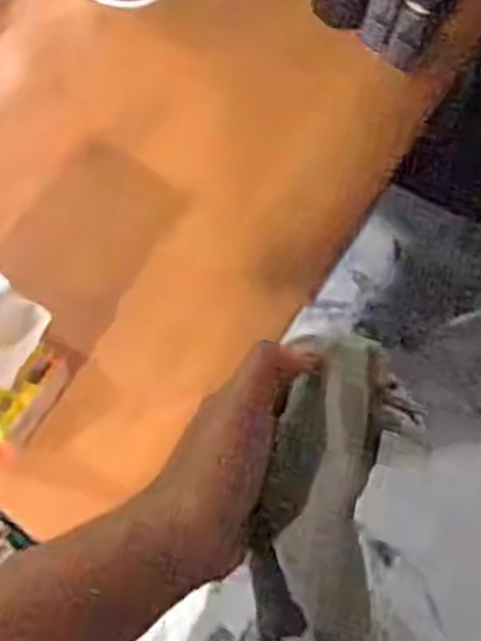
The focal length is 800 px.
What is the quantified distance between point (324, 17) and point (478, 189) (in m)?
0.80

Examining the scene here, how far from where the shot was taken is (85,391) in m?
0.91

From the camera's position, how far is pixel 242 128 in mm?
1047

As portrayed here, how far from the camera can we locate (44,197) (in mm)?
1008

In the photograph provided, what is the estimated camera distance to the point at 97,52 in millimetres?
1097

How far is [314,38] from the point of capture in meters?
1.12

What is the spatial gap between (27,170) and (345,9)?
51.6 cm

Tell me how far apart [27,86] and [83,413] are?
0.46 m

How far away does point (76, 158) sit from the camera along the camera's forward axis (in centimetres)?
102.5

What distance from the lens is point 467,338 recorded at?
6.026 ft

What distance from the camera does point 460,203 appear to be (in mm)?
1830

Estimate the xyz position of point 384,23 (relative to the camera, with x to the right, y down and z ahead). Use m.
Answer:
(0.198, -0.404, 1.054)

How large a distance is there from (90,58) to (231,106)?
0.22 metres

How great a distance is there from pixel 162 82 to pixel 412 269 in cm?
96.8

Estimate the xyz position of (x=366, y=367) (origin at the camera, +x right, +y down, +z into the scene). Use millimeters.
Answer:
(66, 22, 443)

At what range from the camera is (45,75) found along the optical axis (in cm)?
106.3

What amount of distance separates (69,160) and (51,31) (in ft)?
0.75

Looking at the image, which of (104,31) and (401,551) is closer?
(104,31)

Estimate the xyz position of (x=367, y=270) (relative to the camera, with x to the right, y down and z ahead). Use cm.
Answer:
(29.6, -12.5, 191.2)

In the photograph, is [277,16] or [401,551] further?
[401,551]
